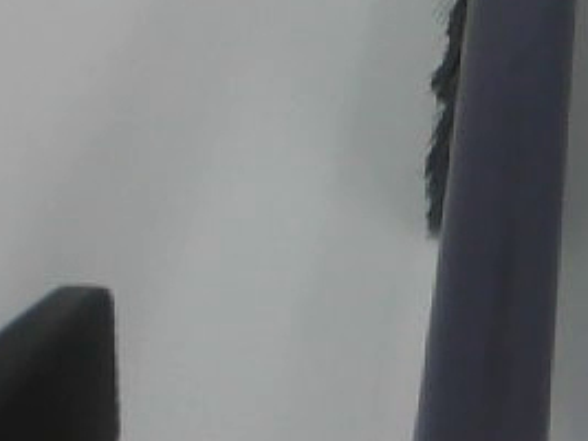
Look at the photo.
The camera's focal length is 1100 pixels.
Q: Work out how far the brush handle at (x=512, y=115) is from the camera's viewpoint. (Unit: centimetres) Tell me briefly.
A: Seen from the camera, the brush handle at (x=512, y=115) lies at a depth of 27.2 centimetres.
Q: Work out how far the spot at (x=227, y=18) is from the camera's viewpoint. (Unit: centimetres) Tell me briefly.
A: Seen from the camera, the spot at (x=227, y=18) lies at a depth of 41.8 centimetres.
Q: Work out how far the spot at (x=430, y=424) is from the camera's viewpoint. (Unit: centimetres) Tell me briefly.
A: Seen from the camera, the spot at (x=430, y=424) lies at a depth of 25.3 centimetres.
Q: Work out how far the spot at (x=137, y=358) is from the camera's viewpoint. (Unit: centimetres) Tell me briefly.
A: Seen from the camera, the spot at (x=137, y=358) lies at a depth of 38.9 centimetres.
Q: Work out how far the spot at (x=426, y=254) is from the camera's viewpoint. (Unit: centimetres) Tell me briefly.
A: Seen from the camera, the spot at (x=426, y=254) lies at a depth of 38.7 centimetres.
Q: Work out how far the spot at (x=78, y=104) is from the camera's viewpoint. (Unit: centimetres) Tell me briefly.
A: Seen from the camera, the spot at (x=78, y=104) lies at a depth of 41.4 centimetres.
